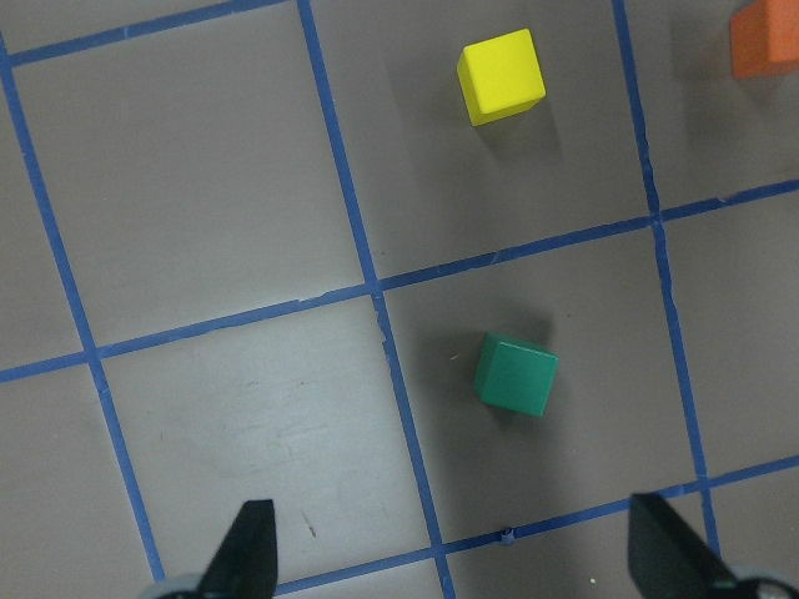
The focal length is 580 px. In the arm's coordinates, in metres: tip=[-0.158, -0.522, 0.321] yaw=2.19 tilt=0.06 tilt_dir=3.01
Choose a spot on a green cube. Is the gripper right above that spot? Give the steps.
Green cube: at (516, 374)
Spot straight below the gripper: (404, 344)
Offset right in the picture: about 0.083 m
Offset up in the picture: about -0.020 m
Picture right, in the arm's axes = (cos(yaw), sin(yaw)) = (cos(2.19), sin(2.19)) = (-0.580, 0.814)
Picture up, in the arm's axes = (-sin(yaw), cos(yaw)) = (-0.814, -0.580)
Move = offset right * picture right + offset up * picture up = 0.083 * (-0.580, 0.814) + (-0.020) * (-0.814, -0.580) = (-0.032, 0.079) m
Target = tip + move = (-0.158, -0.522) + (-0.032, 0.079) = (-0.190, -0.443) m
Distance to move = sqrt((-0.032)^2 + 0.079^2) = 0.085 m
Lined up (within 0.02 m)? 0.085 >= 0.02, so no
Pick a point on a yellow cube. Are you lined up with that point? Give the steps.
Yellow cube: at (501, 75)
Spot straight below the gripper: (404, 344)
Offset right in the picture: about 0.072 m
Offset up in the picture: about 0.201 m
Picture right, in the arm's axes = (cos(yaw), sin(yaw)) = (cos(2.19), sin(2.19)) = (-0.580, 0.814)
Picture up, in the arm's axes = (-sin(yaw), cos(yaw)) = (-0.814, -0.580)
Move = offset right * picture right + offset up * picture up = 0.072 * (-0.580, 0.814) + 0.201 * (-0.814, -0.580) = (-0.205, -0.058) m
Target = tip + move = (-0.158, -0.522) + (-0.205, -0.058) = (-0.363, -0.580) m
Distance to move = sqrt((-0.205)^2 + (-0.058)^2) = 0.213 m
Lined up (within 0.02 m)? 0.213 >= 0.02, so no
